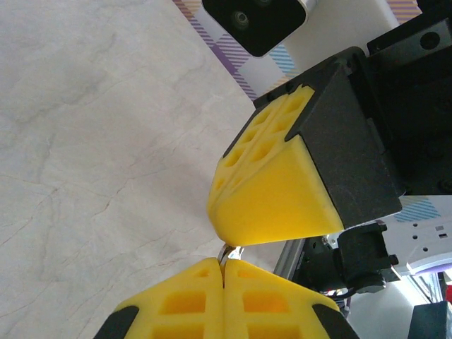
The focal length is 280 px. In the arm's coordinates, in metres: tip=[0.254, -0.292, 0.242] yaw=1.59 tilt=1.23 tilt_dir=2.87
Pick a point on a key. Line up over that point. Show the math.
Key: pixel (231, 251)
Going straight down, the gripper lands: below the picture
Offset right in the picture ≈ 0.000 m
Offset up in the picture ≈ 0.007 m
Picture right, in the arm's axes = (cos(yaw), sin(yaw)) = (cos(1.59), sin(1.59)) = (-0.019, 1.000)
Picture up, in the arm's axes = (-sin(yaw), cos(yaw)) = (-1.000, -0.019)
Move = offset right × picture right + offset up × picture up = 0.000 × (-0.019, 1.000) + 0.007 × (-1.000, -0.019) = (-0.007, 0.000) m
Target = tip + move = (0.254, -0.292) + (-0.007, 0.000) = (0.247, -0.292) m
Length of the move = √((-0.007)² + 0.000²) = 0.007 m
Lined up to begin with (within 0.02 m)? 0.007 < 0.02, so yes
